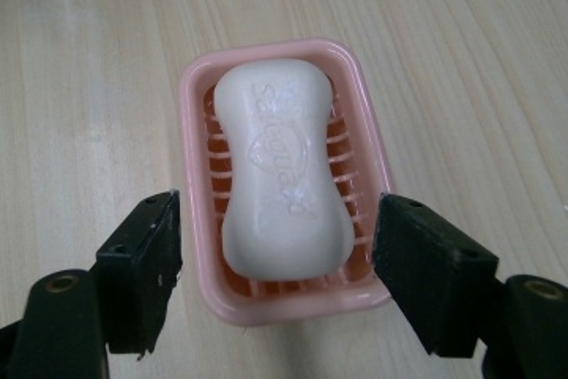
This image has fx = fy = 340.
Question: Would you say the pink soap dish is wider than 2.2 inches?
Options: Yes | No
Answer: Yes

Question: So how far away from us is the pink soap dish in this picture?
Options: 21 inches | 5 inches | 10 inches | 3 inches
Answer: 5 inches

